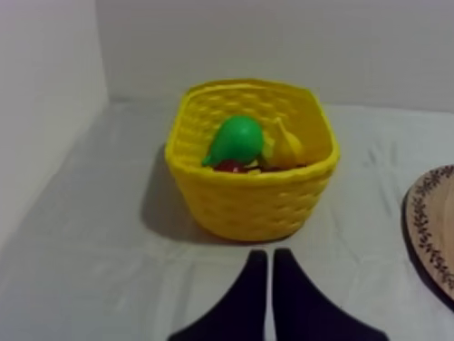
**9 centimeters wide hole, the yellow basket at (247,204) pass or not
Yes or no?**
no

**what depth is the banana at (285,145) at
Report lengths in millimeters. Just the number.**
473

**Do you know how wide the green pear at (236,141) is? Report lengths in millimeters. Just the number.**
70

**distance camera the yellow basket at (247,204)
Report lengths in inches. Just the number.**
13.7

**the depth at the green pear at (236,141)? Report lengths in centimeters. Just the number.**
46.6

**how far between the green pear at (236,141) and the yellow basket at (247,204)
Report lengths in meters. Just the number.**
0.141

